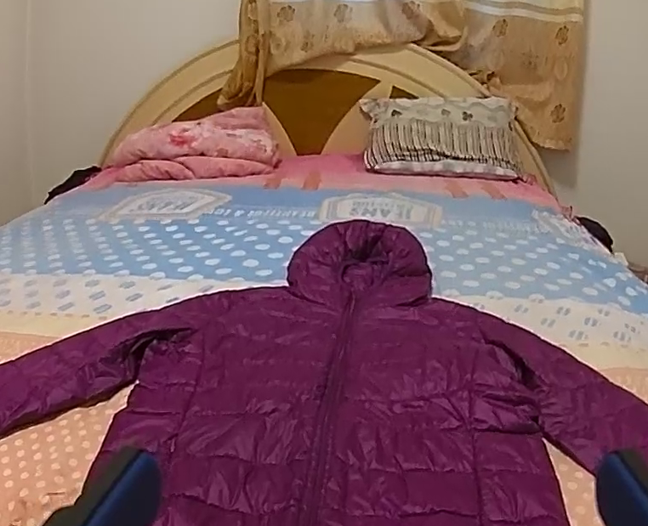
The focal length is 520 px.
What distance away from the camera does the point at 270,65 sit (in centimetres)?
202.9

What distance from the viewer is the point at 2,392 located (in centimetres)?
53.8

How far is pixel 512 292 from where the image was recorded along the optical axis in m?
0.85

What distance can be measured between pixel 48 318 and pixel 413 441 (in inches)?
23.96

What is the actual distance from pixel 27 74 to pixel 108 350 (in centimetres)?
231.4

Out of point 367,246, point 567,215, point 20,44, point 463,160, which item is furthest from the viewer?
point 20,44

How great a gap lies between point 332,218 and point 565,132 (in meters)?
1.26

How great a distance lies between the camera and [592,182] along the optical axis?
2.03 meters

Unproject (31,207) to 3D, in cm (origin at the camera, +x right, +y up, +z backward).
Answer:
(-156.1, 31.6, -246.1)

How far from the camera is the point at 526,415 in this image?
0.47 m

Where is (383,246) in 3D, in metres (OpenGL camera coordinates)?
(0.110, 0.030, -0.964)

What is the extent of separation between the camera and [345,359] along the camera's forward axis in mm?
616

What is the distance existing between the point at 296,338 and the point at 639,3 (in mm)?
2101

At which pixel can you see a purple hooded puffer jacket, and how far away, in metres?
(356, 463), 0.435 metres

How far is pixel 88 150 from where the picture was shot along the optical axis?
233.1cm

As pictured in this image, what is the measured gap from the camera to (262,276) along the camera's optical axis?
0.91 m

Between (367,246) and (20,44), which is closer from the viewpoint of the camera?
(367,246)

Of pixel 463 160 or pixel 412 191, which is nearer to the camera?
pixel 412 191
